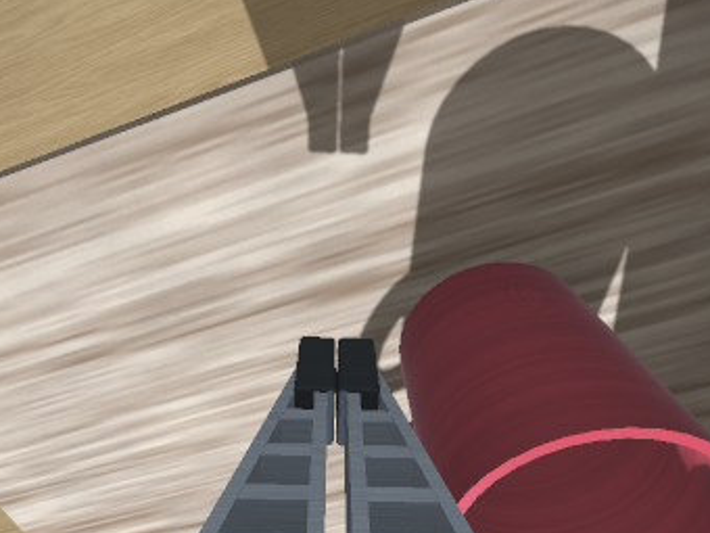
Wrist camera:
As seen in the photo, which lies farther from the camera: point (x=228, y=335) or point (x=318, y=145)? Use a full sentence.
Of point (x=228, y=335) and point (x=318, y=145), the one with the larger depth is point (x=228, y=335).
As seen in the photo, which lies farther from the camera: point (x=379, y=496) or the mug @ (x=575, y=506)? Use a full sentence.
Of point (x=379, y=496) and the mug @ (x=575, y=506), the one with the larger depth is the mug @ (x=575, y=506).
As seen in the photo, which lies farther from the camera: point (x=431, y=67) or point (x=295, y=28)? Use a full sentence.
Of point (x=431, y=67) and point (x=295, y=28), the one with the larger depth is point (x=295, y=28).
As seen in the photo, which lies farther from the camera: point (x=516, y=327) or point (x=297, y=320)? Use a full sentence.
Of point (x=516, y=327) and point (x=297, y=320), the one with the larger depth is point (x=297, y=320).
